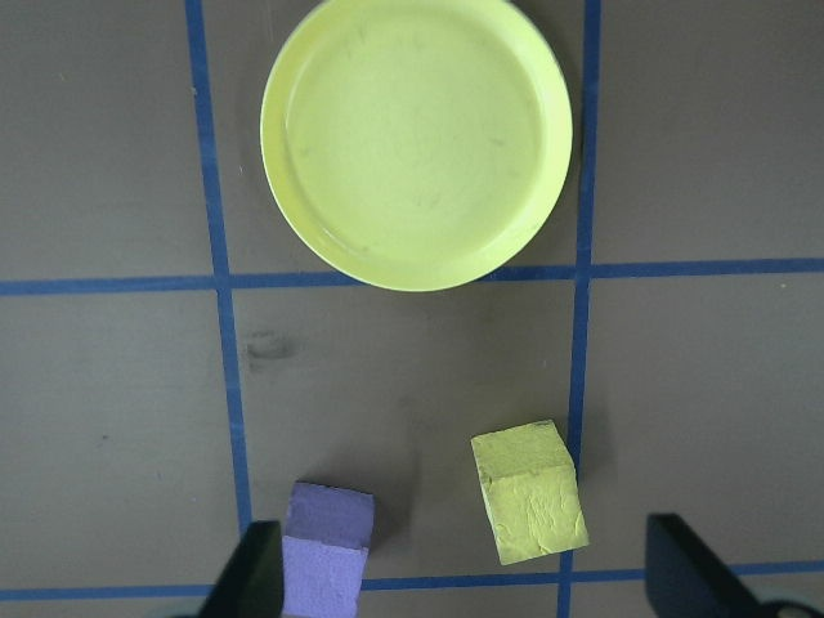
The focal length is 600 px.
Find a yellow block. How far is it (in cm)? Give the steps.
Pixel: (524, 462)
Opposite edges: (516, 428), (545, 554)
Size in the image = √((545 - 516)² + (554 - 428)²) = 129 px
Actual size ≈ 8.3 cm
Distance from the camera = focal length · actual size / size in the image = 600 · 8.3 / 129 = 38.6 cm
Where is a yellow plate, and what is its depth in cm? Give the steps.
Pixel: (416, 119)
Opposite edges: (262, 145), (569, 145)
Size in the image = 569 - 262 = 307 px
Actual size ≈ 18.7 cm
Distance from the camera = focal length · actual size / size in the image = 600 · 18.7 / 307 = 36.5 cm
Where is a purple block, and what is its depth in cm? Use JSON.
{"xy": [327, 533], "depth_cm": 38.0}
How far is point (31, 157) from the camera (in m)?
0.372
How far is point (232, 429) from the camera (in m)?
0.420
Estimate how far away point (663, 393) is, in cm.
42.4
